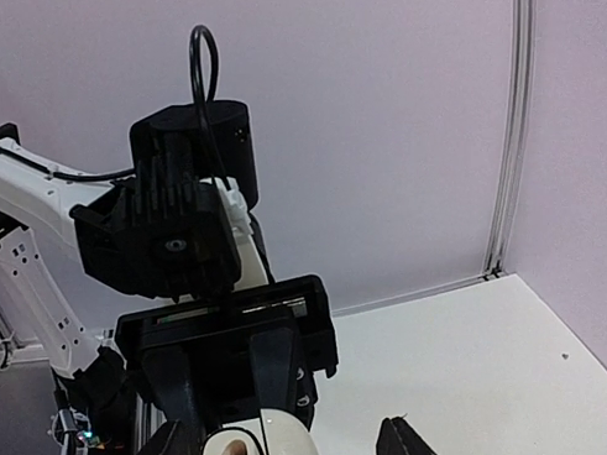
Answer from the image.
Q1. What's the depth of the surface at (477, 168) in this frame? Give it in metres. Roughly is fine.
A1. 0.75 m or so.

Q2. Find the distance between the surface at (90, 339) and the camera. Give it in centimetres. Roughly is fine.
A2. Close to 47 cm.

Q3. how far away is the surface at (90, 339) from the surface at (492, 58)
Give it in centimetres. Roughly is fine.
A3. The distance is about 76 cm.

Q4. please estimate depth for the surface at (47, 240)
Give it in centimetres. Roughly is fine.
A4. Close to 63 cm.

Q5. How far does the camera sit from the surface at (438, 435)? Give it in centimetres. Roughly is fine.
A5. About 52 cm from the camera.

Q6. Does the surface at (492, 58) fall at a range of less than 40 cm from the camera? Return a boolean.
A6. false

